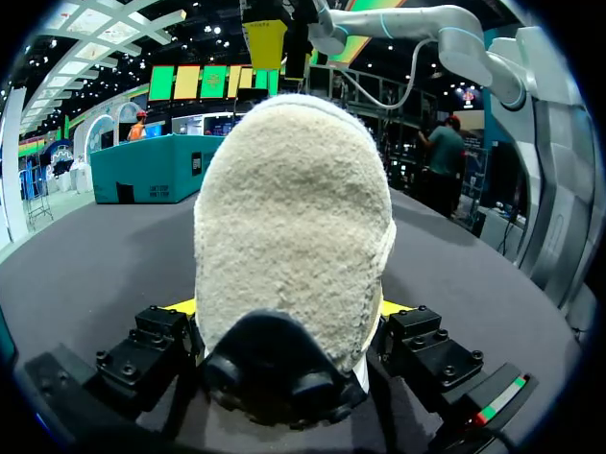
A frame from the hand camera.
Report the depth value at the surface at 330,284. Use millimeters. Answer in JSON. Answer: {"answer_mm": 56}
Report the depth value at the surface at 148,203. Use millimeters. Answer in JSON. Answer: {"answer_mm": 342}
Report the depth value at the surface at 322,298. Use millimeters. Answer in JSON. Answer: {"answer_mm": 55}
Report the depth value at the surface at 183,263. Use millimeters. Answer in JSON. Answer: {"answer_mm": 178}
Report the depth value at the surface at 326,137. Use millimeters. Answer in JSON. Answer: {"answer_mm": 57}
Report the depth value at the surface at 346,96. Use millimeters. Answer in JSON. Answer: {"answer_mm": 1926}
